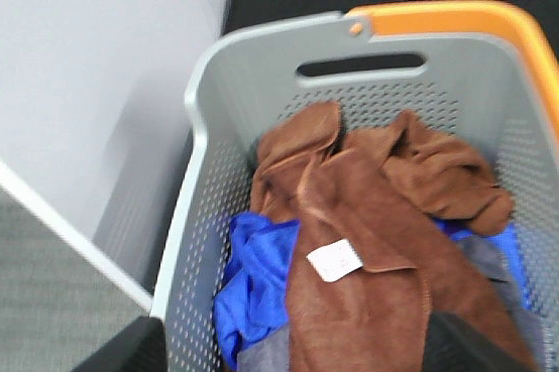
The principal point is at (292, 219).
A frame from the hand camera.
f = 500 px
vector from the fingertips to the small white tag, camera axes (x right, y up, z backward), in centimetres?
(3.0, 0.2, -25.0)
